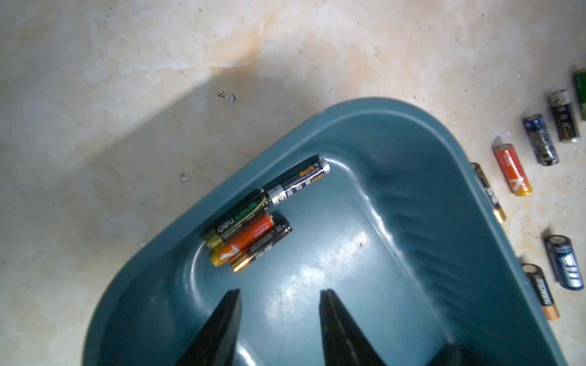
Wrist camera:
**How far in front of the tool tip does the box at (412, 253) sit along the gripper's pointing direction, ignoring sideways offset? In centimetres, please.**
5 cm from the fingertips.

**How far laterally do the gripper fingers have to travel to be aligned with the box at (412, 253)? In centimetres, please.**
Should be 9 cm to the right.

